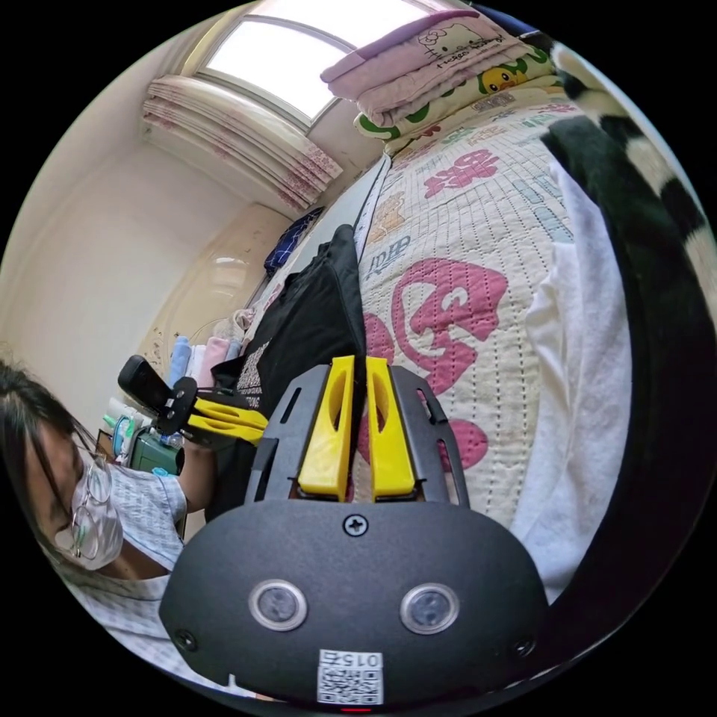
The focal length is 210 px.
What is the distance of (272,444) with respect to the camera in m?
0.071

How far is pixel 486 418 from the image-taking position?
4.16 inches

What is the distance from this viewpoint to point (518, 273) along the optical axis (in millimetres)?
119

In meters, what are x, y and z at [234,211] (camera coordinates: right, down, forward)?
(-1.292, -1.567, 1.605)

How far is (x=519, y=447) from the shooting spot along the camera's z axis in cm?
8.5

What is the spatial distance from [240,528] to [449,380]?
5.39 inches

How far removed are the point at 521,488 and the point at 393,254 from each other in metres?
0.289

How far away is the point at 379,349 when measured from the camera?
20.5cm

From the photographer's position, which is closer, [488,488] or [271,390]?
[488,488]

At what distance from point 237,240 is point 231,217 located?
13.01 inches

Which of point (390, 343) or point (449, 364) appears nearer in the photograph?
point (449, 364)

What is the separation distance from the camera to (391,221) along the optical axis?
12.84 inches

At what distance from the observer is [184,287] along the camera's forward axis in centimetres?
129.8

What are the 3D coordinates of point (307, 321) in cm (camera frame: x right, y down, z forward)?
(-8.2, -6.6, 32.0)

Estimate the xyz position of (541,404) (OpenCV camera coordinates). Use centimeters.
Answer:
(9.3, 2.1, 8.2)

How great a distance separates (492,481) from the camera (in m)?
0.088

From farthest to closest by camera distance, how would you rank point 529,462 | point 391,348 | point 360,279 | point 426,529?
point 360,279 → point 391,348 → point 529,462 → point 426,529

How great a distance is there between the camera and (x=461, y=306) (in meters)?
0.150

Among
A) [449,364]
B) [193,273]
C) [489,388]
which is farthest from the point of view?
[193,273]

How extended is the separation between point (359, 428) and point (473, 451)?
0.097 m

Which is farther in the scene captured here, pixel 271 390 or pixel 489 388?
pixel 271 390

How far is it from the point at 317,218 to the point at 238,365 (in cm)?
154.1

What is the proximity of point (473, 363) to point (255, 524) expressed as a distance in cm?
13.9
